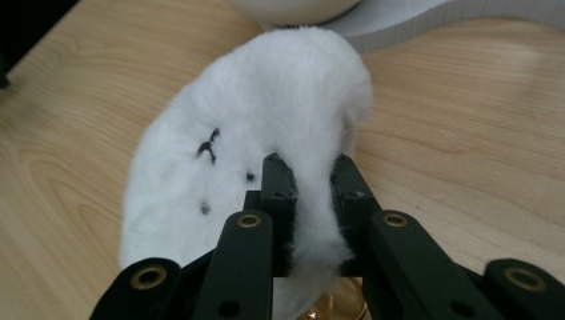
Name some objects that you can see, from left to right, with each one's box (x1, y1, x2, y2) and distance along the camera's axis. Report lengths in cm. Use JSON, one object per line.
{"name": "gold metal ring", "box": [131, 264, 167, 291], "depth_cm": 7.0}
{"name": "gold metal ring", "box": [237, 215, 261, 228], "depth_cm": 8.9}
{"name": "gold metal ring", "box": [382, 213, 408, 228], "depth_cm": 9.0}
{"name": "gold metal ring", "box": [504, 267, 546, 292], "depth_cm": 6.5}

